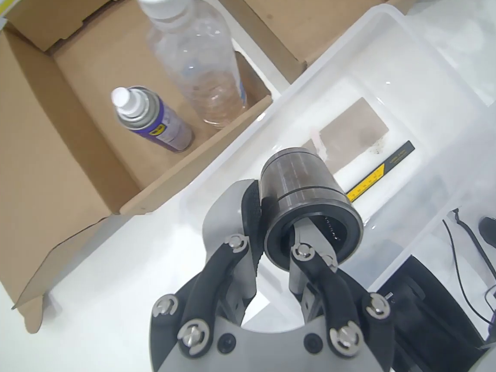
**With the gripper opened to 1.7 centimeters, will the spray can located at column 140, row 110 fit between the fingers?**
No.

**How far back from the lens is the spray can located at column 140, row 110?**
18.1 centimeters from the camera.

